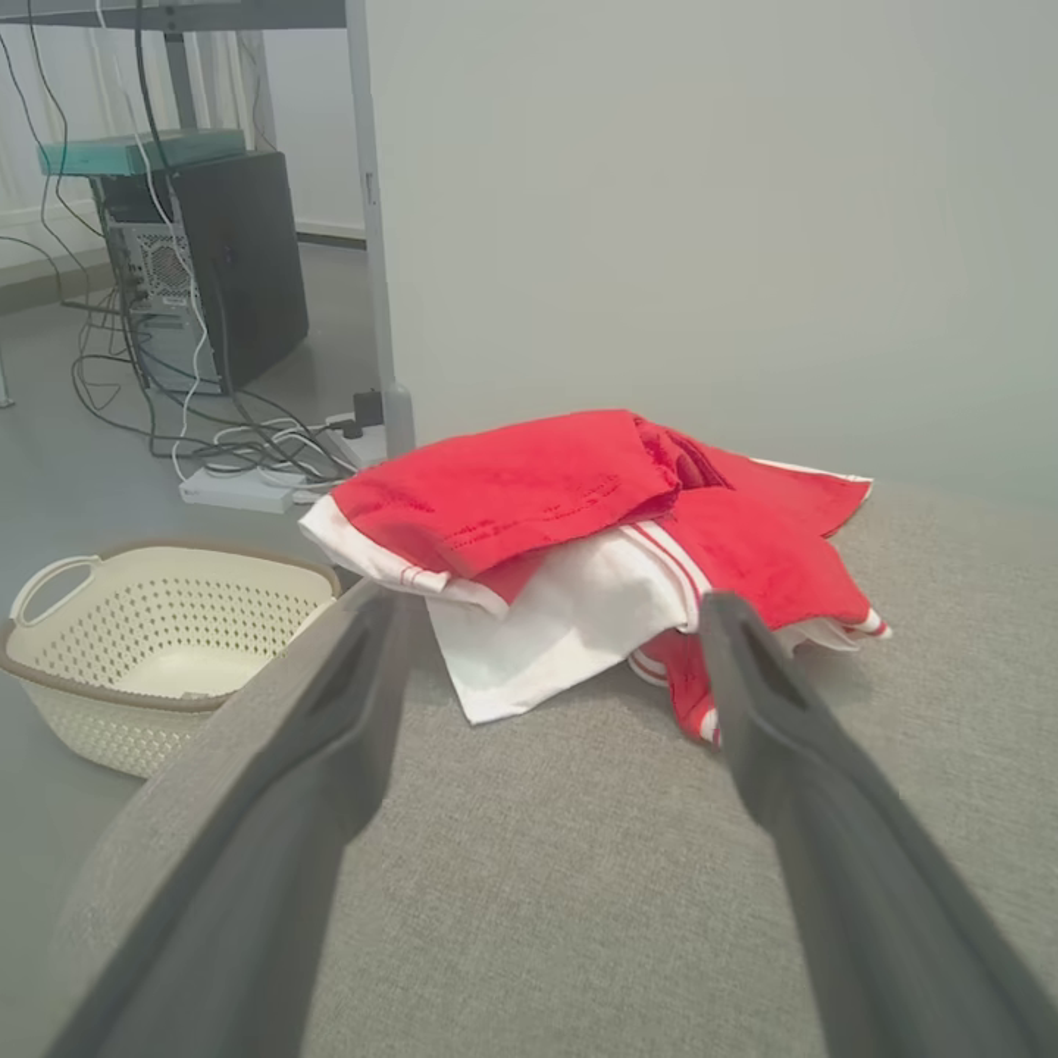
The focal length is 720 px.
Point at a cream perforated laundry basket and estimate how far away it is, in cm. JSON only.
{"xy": [141, 648], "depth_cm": 85.0}
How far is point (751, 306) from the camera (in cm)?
76.8
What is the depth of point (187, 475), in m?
1.307
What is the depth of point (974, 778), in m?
0.273
